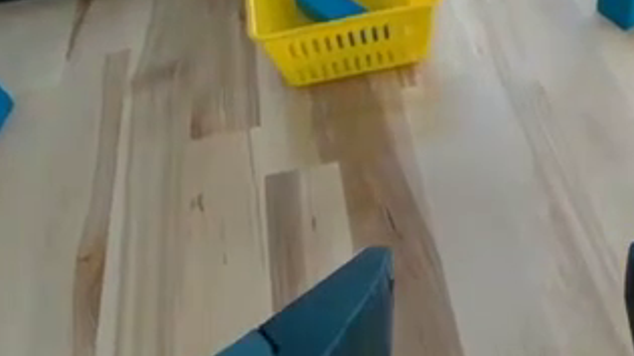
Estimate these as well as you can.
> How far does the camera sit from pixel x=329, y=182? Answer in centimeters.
approximately 38.4 cm
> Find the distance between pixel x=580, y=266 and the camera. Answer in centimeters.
approximately 31.6 cm
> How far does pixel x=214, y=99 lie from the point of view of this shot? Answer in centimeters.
approximately 44.4 cm
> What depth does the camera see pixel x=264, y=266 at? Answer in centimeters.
approximately 35.9 cm
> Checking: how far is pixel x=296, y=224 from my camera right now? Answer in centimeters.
approximately 37.1 cm
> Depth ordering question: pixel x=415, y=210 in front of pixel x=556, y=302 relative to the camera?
no
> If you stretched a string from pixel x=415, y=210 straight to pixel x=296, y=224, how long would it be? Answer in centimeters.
approximately 6.6 cm
